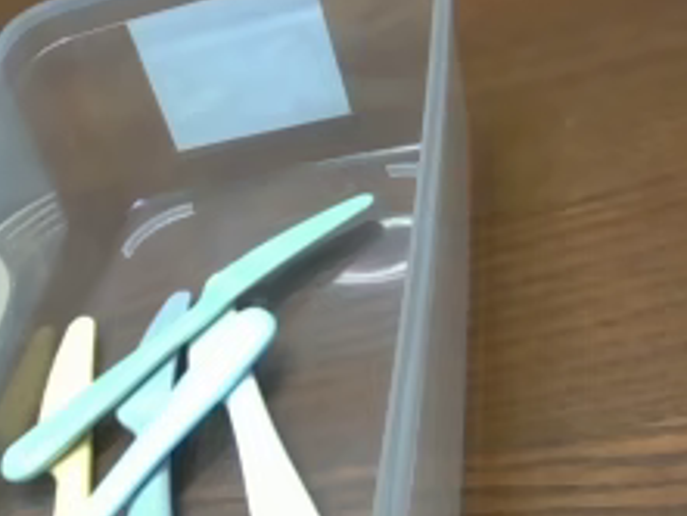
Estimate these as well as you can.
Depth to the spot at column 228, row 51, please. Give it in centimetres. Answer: roughly 42.7 cm
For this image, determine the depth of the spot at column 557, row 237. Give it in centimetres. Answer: roughly 37.3 cm
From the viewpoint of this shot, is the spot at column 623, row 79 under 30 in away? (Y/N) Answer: Y
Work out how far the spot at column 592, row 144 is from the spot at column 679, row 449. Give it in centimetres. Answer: roughly 16.0 cm
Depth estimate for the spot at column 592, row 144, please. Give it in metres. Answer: roughly 0.413 m
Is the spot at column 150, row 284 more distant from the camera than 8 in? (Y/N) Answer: Y
